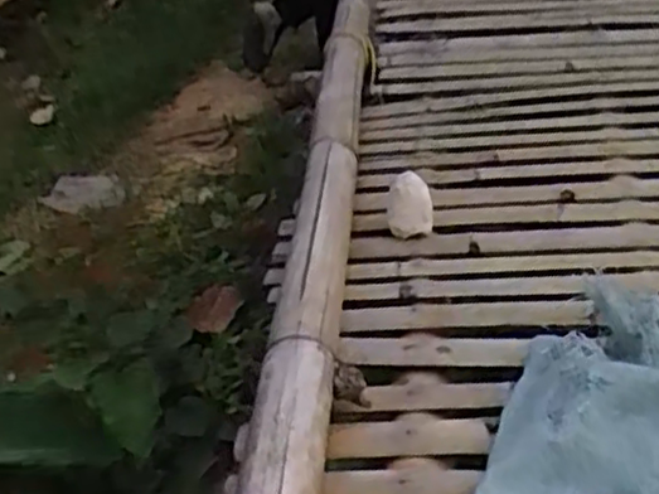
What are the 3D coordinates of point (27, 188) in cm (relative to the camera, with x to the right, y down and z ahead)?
(-82.7, -15.5, 257.7)

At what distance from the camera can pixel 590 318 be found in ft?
3.19

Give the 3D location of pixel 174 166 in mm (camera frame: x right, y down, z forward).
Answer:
(-443, -227, 2665)

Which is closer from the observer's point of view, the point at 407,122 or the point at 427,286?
the point at 427,286

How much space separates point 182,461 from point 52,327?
1.849 ft

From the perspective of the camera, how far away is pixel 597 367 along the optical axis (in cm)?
77.7

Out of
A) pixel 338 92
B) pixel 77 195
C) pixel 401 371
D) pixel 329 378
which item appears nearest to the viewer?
pixel 329 378

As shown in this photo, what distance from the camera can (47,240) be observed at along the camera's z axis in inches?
91.48

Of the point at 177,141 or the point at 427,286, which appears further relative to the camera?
the point at 177,141

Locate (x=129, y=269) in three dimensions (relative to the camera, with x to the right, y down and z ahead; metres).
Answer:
(-0.483, 0.057, 2.227)

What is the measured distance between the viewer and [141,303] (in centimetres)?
204.5

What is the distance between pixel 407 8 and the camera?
81.83 inches

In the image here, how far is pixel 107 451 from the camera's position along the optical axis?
1.50 m

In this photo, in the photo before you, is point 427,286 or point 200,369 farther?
point 200,369

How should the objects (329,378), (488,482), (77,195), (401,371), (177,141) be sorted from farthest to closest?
(177,141) → (77,195) → (401,371) → (329,378) → (488,482)

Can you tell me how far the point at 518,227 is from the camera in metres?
1.16

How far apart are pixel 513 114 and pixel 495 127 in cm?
4.8

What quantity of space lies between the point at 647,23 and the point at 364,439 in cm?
123.6

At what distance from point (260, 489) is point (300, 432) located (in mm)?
65

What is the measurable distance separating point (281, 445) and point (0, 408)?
0.94 m

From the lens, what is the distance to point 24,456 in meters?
1.52

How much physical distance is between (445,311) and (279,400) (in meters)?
0.29

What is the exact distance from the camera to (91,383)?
71.85 inches
